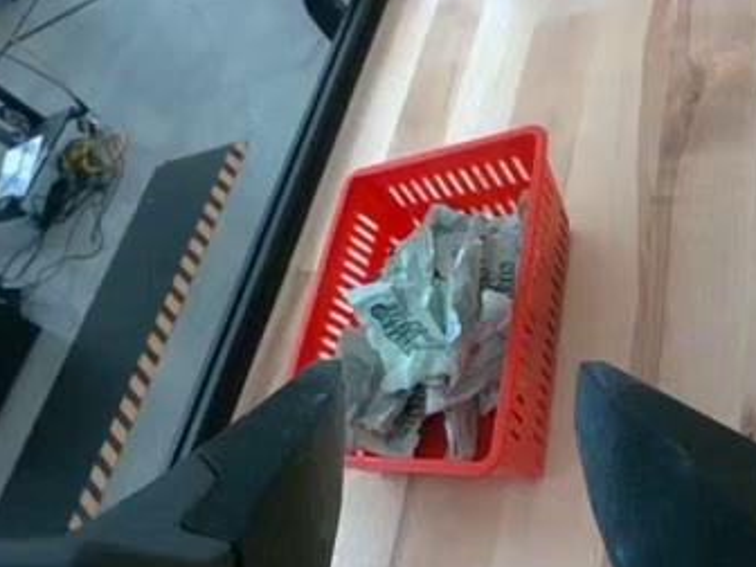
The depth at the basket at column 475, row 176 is 346 mm.
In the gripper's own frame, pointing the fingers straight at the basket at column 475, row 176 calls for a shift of 27 mm to the right and 23 mm down.
